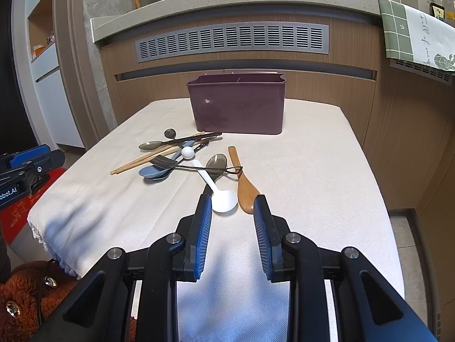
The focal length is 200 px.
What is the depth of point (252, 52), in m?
0.484
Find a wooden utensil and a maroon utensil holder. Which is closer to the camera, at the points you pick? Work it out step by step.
Wooden utensil: at (247, 191), depth ≈ 25.2 cm
Maroon utensil holder: at (245, 102), depth ≈ 35.1 cm
Comparison: 25.2 < 35.1
Answer: wooden utensil
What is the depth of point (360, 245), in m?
0.165
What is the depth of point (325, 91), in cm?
48.2
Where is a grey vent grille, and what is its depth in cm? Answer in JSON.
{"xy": [238, 36], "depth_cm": 46.7}
